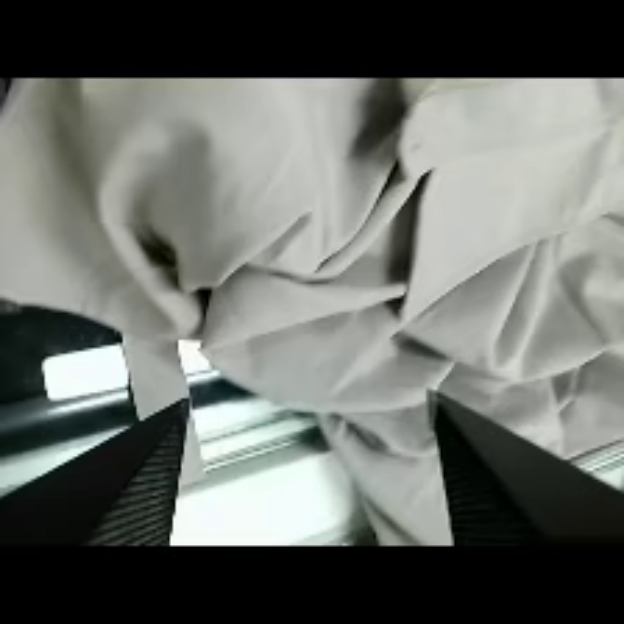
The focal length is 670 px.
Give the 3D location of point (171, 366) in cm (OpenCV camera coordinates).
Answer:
(-5.2, 1.9, 29.2)

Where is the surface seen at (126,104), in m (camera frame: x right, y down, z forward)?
(-0.055, -0.073, 0.225)

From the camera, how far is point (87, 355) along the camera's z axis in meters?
0.27

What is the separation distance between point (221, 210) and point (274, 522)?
19.7 centimetres

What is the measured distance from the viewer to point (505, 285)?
35.7 cm

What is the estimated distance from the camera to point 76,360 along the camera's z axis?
27.1 cm

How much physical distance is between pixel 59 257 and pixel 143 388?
0.232ft

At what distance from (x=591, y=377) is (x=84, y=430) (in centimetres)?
34.1

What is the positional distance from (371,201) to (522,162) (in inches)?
3.73

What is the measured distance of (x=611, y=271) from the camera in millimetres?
409

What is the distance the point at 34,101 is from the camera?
220 mm

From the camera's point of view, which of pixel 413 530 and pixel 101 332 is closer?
pixel 101 332

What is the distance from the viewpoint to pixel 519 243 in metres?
0.35

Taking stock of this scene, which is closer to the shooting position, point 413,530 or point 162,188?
point 162,188

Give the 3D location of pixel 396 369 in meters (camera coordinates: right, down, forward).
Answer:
(0.055, 0.024, 0.347)

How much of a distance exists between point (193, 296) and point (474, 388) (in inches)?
7.71

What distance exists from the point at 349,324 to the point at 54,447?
0.14 meters

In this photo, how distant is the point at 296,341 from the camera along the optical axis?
304mm

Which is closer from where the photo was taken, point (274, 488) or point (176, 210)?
point (176, 210)

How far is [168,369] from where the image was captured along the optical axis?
11.48 inches

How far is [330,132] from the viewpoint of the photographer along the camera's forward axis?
0.878 ft
